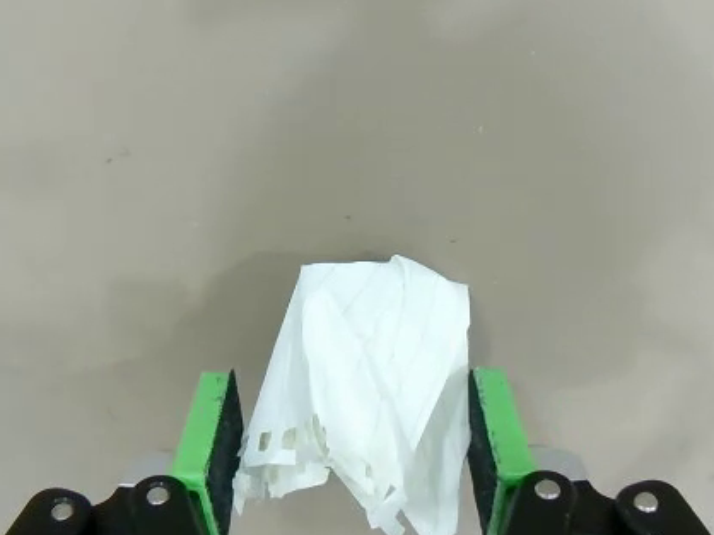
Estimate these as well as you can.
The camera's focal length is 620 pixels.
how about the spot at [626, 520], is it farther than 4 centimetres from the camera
Yes

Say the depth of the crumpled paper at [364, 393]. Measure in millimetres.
About 127 millimetres

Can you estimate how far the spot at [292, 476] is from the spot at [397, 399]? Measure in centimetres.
About 2.8 centimetres

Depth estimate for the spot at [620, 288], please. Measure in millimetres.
About 154 millimetres

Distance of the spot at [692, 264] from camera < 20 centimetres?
Yes

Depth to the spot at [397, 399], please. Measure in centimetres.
About 13.0 centimetres

